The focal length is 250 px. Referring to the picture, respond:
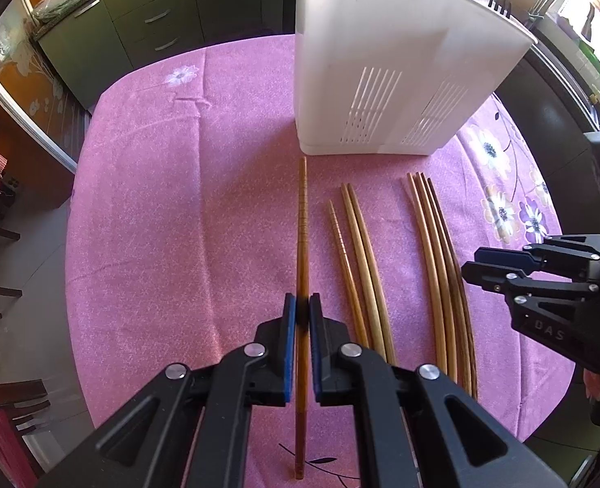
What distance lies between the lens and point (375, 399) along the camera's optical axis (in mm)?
59

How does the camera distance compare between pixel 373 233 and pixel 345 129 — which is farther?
pixel 373 233

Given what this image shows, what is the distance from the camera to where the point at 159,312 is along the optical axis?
0.162 metres

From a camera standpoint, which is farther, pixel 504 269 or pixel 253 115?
pixel 253 115

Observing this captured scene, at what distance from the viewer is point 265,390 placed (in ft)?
0.216

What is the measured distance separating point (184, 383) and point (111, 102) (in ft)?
1.100

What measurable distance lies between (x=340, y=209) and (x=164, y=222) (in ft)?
0.459

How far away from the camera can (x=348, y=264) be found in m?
0.176

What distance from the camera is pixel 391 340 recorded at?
0.531 ft

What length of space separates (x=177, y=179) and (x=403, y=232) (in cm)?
19.0

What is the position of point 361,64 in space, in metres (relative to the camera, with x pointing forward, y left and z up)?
(0.105, -0.032, 0.094)

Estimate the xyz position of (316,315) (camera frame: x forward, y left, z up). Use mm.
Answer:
(105, -7, -31)

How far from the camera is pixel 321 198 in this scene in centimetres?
19.0

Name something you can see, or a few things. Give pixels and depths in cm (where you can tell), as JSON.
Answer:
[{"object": "white holder", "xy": [385, 74], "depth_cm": 11.1}, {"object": "pink-clothed desk", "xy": [149, 201], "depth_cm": 18.2}, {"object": "single dark chopstick", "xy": [302, 225]}]

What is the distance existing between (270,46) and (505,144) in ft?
1.090

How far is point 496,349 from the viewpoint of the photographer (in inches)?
6.54

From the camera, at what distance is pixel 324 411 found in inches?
5.96
